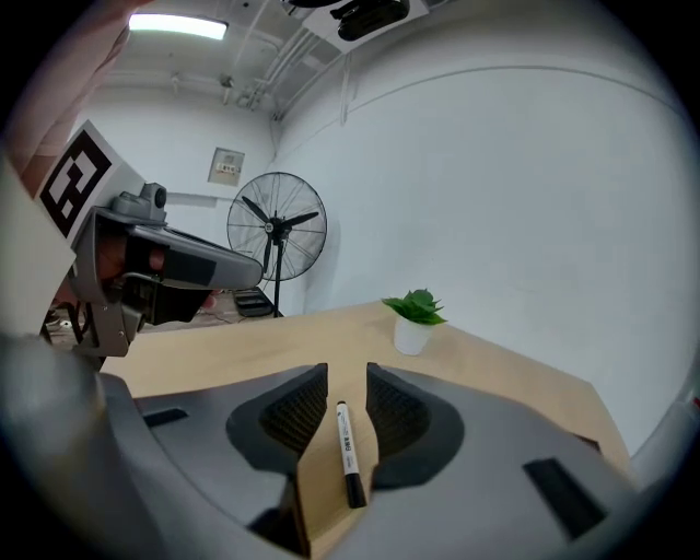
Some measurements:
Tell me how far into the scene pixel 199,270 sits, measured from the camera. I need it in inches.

3.1 inches.

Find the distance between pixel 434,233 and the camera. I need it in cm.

Pixel 434,233 sits about 63.9 centimeters away.

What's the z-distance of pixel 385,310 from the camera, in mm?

The camera is 673 millimeters from pixel 385,310.

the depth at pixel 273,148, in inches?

Roughly 78.4 inches from the viewpoint.

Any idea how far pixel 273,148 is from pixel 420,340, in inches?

I get 119.0 inches.

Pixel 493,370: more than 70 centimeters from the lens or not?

No

